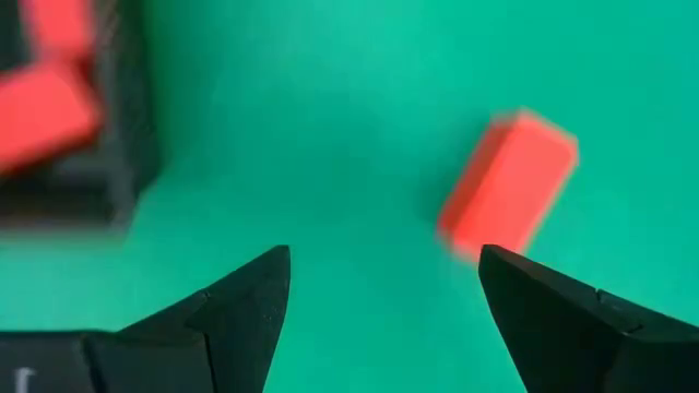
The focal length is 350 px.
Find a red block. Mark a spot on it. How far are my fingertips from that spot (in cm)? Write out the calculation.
Where the fingertips would meet: at (385, 258), depth ≈ 10.9 cm
Red block: at (522, 163), depth ≈ 14.4 cm
Forward = object depth - fingertip depth = 14.4 - 10.9 = 3.5 cm
Right of the fingertips ≈ 5.9 cm
Down from the fingertips ≈ -3.3 cm
Total distance = sqrt(forward^2 + right^2 + down^2) = sqrt(3.5^2 + 5.9^2 + (-3.3)^2) = 7.6 cm
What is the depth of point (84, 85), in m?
0.146
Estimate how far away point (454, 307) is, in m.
0.184
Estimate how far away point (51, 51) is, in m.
0.134
